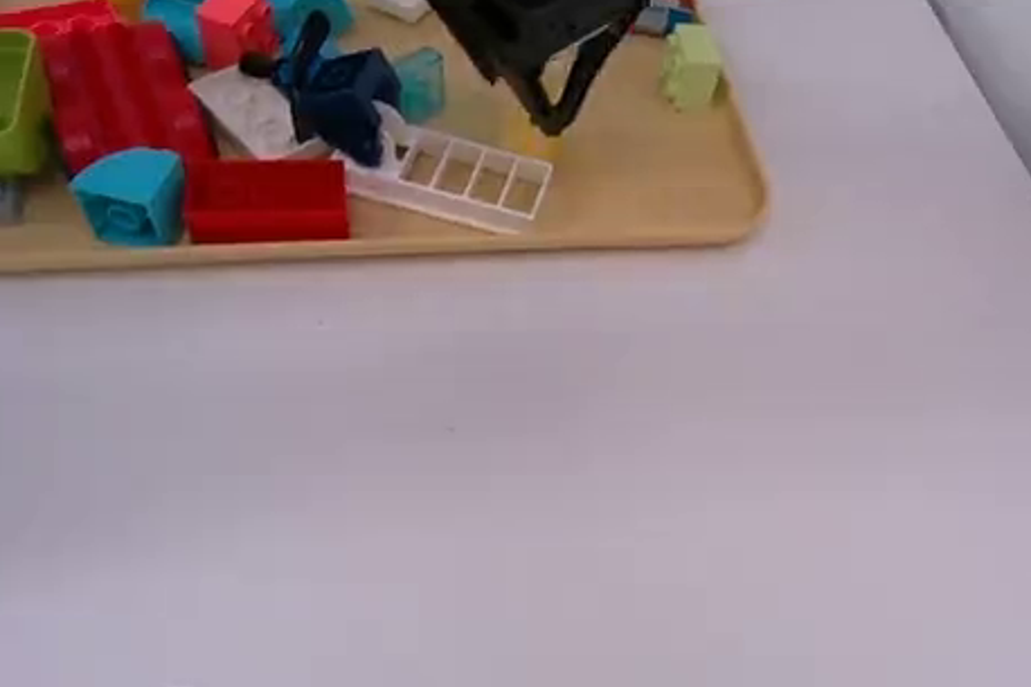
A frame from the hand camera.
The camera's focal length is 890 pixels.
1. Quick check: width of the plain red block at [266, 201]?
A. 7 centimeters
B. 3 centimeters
B.
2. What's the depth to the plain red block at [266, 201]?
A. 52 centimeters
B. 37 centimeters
B.
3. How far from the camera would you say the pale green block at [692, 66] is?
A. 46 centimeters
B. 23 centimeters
A.
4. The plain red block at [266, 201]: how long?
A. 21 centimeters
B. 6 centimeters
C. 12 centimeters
B.
